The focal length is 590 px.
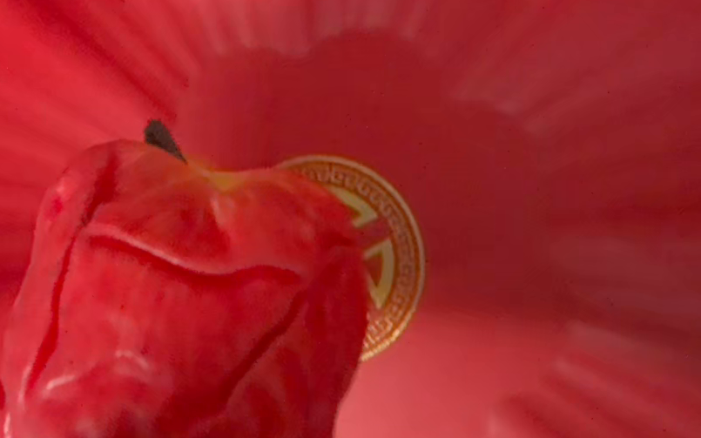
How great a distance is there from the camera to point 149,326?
81mm

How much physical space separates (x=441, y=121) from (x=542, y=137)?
27 mm

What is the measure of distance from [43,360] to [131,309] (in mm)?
16

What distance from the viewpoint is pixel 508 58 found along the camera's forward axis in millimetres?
188

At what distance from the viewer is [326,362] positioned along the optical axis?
0.325ft

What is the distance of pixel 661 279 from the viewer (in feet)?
0.617

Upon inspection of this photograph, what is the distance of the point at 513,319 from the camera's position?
196 millimetres

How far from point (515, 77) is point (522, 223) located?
39mm

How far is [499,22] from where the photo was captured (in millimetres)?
184

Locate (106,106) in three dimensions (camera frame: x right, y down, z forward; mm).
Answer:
(-75, -32, 169)

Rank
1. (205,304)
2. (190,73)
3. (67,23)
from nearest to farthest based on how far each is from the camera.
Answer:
1. (205,304)
2. (67,23)
3. (190,73)

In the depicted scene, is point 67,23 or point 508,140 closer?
point 67,23

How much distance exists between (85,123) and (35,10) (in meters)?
0.037

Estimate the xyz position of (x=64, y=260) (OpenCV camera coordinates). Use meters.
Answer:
(-0.044, 0.007, 0.085)

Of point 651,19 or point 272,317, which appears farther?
point 651,19

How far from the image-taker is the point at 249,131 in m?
0.186

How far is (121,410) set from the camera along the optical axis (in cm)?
7.9

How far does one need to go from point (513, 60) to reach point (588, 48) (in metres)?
0.017

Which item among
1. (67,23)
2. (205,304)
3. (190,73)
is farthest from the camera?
(190,73)

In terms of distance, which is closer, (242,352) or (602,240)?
(242,352)

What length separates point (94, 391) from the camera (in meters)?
0.079

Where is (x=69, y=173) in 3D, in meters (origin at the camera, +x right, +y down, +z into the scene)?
(-0.047, -0.007, 0.092)

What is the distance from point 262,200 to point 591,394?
0.426ft
